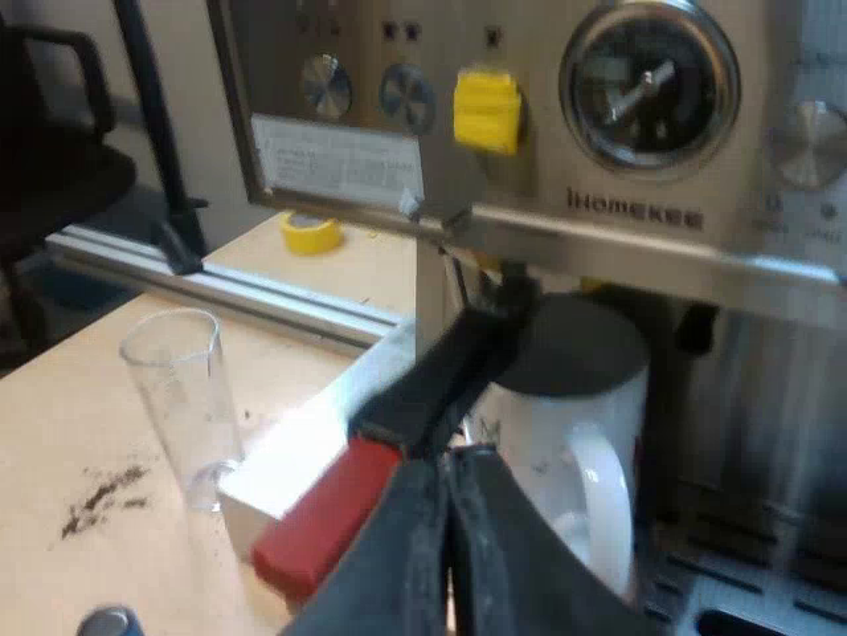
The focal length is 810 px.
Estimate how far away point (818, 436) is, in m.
0.365
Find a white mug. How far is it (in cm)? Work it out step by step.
Location: (563, 414)
Opposite edges: (466, 436), (638, 449)
Size in the image = sqrt((638 - 466)^2 + (449 - 436)^2) = 172 px
Actual size: about 7.5 cm
Depth = focal length * actual size / size in the image = 810 * 7.5 / 172 = 35.3 cm
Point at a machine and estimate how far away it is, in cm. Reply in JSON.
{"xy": [649, 146], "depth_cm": 22.1}
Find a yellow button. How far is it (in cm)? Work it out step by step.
Location: (486, 98)
Opposite edges: (484, 148), (489, 72)
Size in the image = sqrt((489 - 484)^2 + (148 - 72)^2) = 76 px
Actual size: about 2.1 cm
Depth = focal length * actual size / size in the image = 810 * 2.1 / 76 = 22.4 cm
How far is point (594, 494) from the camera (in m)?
0.308
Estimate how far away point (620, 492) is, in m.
0.310
